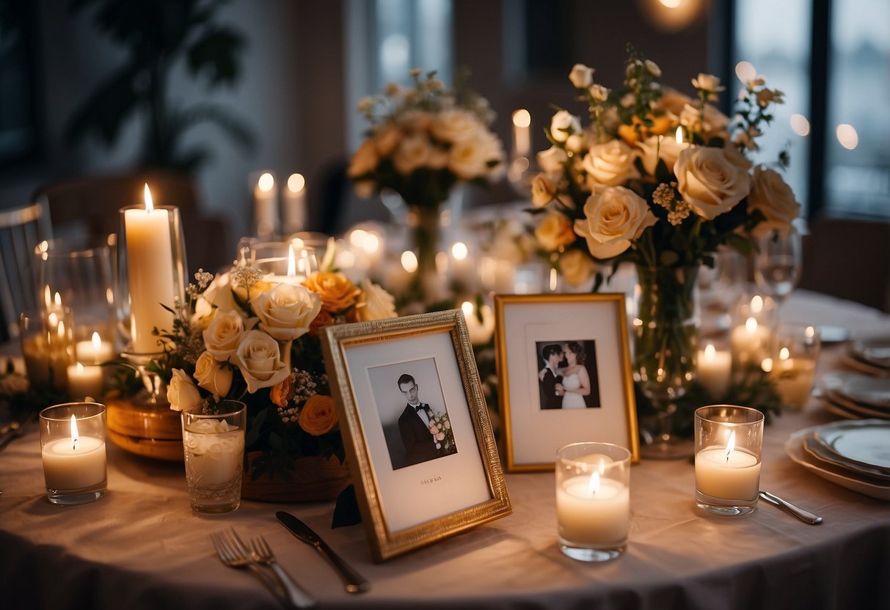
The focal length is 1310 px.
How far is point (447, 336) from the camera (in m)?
1.224
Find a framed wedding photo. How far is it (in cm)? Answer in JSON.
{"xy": [414, 429], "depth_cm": 118.5}
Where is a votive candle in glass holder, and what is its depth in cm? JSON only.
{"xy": [593, 500], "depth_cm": 112.1}
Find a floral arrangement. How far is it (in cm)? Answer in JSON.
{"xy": [655, 174], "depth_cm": 134.0}
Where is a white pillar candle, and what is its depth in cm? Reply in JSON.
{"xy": [149, 273], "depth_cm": 135.2}
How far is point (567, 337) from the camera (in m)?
1.342
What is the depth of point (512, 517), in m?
1.215
